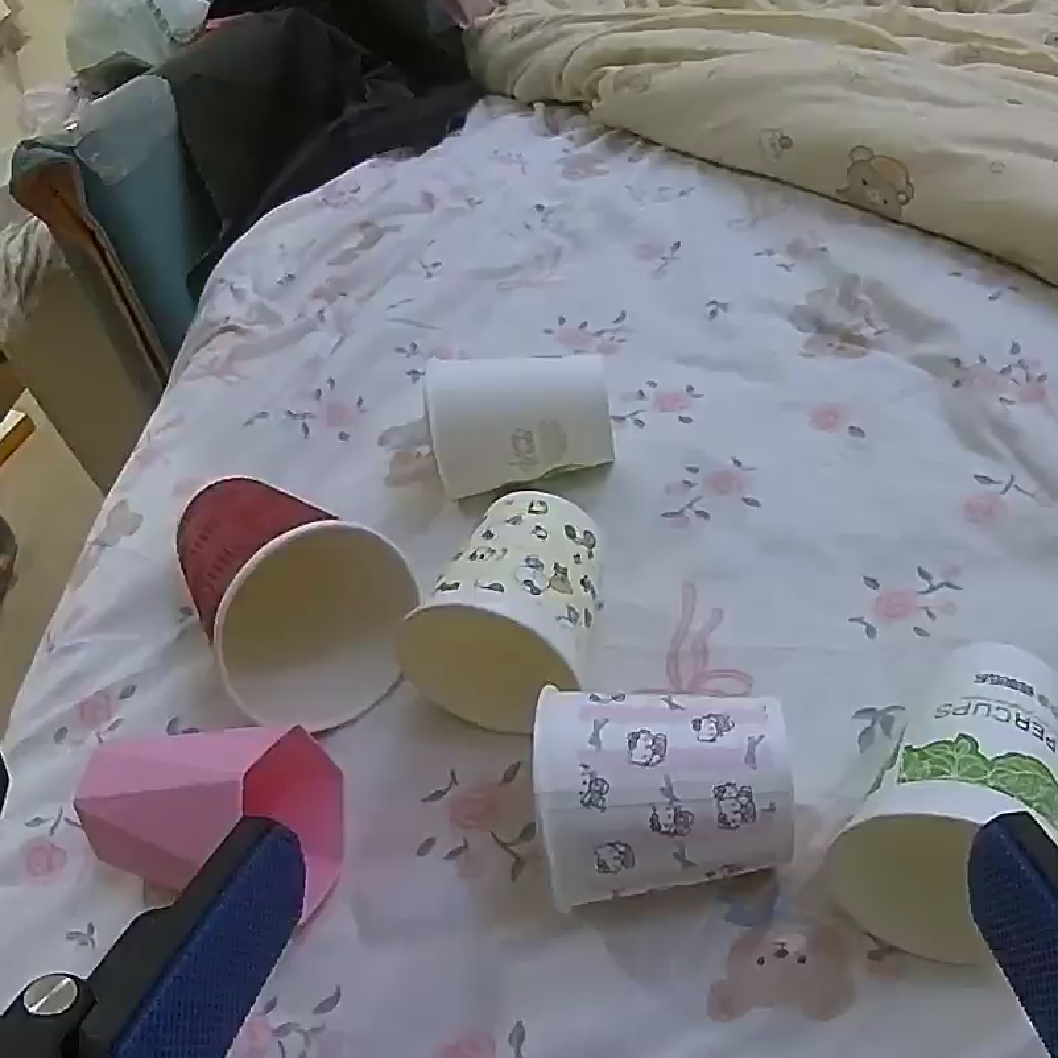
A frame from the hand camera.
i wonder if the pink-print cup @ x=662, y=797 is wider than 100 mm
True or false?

False.

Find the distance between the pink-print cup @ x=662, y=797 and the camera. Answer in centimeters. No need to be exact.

22 cm, roughly.

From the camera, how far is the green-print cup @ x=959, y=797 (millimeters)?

The green-print cup @ x=959, y=797 sits about 189 mm away.

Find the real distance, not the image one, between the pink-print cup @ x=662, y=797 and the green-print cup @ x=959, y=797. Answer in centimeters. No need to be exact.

Straight line: 8 cm.

